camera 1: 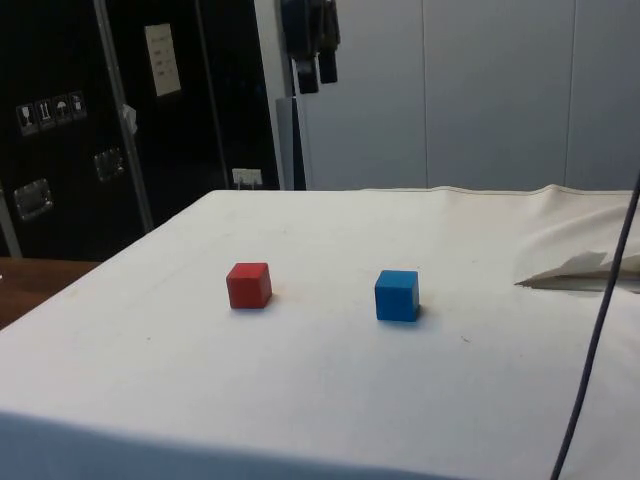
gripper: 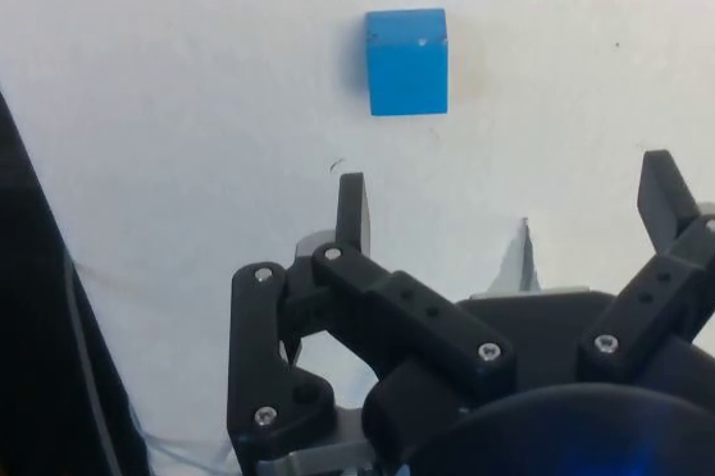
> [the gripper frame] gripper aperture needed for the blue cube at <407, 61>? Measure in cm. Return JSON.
{"answer_cm": 5.0}
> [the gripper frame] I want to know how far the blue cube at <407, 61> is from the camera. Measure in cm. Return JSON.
{"answer_cm": 48.1}
